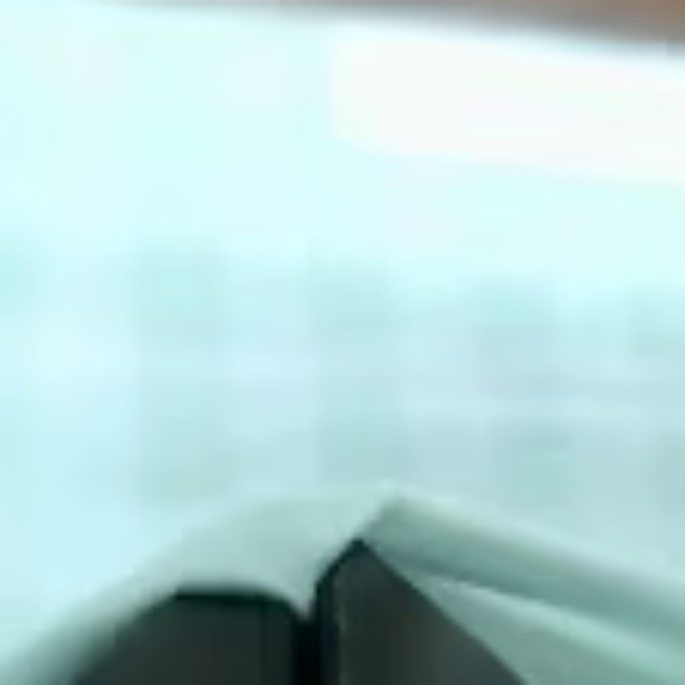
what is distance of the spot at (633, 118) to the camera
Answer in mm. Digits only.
728
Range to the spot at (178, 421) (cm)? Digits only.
58.2
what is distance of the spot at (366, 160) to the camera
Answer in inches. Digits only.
26.2
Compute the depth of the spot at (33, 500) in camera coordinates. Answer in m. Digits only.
0.547
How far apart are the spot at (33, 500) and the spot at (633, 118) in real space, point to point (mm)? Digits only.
361
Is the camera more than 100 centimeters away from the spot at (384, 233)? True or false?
false
